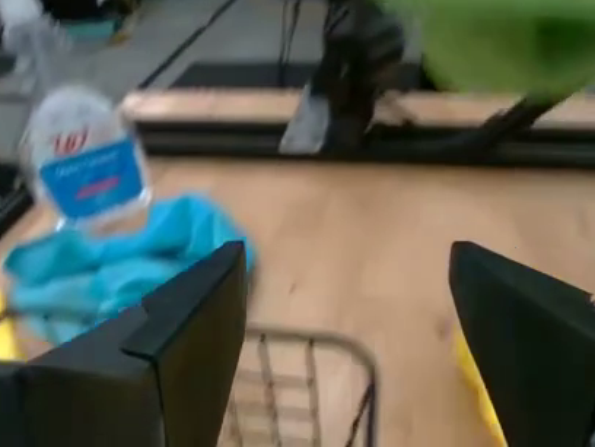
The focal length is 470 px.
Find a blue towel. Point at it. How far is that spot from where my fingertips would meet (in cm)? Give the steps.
Where the fingertips would meet: pixel (352, 271), depth ~ 11.0 cm
Blue towel: pixel (82, 276), depth ~ 42.0 cm
Forward = object depth - fingertip depth = 42.0 - 11.0 = 31.0 cm
Right of the fingertips ~ -21.2 cm
Down from the fingertips ~ 5.9 cm
Distance = sqrt(forward**2 + right**2 + down**2) = sqrt(31.0**2 + (-21.2)**2 + 5.9**2) = 38.0 cm
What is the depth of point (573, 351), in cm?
6.5
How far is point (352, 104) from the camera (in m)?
0.525
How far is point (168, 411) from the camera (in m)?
0.061
